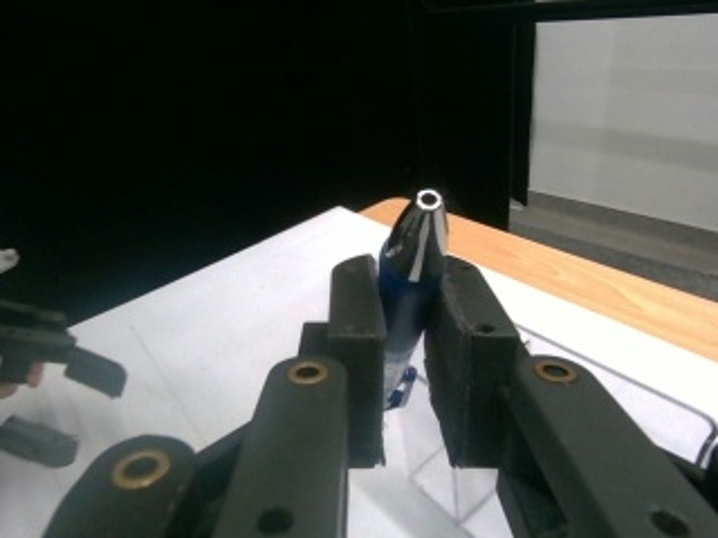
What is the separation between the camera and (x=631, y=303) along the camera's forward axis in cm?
43.2

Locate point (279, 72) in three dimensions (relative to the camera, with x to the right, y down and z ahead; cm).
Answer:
(-19.0, -46.7, 115.5)

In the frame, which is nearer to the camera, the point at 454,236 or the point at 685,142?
the point at 454,236

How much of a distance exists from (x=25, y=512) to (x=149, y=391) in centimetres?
11.1

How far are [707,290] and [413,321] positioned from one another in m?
1.627

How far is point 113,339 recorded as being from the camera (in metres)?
0.467

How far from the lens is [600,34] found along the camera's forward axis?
1512 millimetres

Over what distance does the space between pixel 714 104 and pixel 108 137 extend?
1554 mm

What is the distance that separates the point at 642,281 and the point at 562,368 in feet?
1.479

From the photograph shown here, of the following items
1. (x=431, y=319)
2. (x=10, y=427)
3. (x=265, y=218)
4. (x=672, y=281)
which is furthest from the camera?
(x=672, y=281)

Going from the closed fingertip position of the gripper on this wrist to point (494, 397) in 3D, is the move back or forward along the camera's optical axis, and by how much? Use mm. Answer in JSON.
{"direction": "back", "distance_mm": 34}

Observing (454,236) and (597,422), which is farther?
(454,236)

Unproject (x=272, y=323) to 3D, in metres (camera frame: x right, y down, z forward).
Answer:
(-0.080, 0.051, 0.454)

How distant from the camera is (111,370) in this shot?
324 millimetres

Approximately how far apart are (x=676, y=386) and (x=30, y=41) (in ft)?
3.360

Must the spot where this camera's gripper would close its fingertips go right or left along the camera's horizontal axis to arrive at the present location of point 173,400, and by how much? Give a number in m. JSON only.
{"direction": "left", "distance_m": 0.155}

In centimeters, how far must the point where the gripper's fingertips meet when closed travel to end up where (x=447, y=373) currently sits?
3.0

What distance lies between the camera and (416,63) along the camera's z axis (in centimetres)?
143.7

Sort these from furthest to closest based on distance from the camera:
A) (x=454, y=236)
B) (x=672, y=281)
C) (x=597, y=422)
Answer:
(x=672, y=281)
(x=454, y=236)
(x=597, y=422)

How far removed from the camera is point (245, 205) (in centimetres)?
120.1

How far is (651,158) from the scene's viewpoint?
1.548 metres

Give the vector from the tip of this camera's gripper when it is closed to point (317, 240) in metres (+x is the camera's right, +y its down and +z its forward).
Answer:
(-0.058, -0.040, 0.468)

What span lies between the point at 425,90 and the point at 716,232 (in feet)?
3.268

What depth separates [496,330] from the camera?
0.078m

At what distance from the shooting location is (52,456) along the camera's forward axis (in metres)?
0.268

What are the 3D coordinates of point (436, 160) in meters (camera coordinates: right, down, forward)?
(0.245, -0.345, 1.545)
